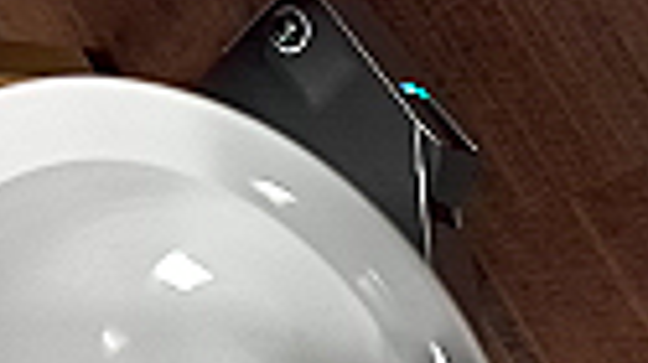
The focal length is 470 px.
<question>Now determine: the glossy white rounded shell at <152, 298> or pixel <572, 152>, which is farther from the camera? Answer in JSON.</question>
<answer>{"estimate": "pixel <572, 152>"}</answer>
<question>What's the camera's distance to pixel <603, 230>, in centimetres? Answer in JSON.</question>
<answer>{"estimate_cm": 72.5}</answer>
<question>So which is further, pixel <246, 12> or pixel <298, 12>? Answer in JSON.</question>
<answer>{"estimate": "pixel <246, 12>"}</answer>
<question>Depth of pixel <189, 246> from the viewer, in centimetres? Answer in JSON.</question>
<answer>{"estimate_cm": 17.5}</answer>
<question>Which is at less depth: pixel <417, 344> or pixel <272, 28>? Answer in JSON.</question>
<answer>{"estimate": "pixel <417, 344>"}</answer>
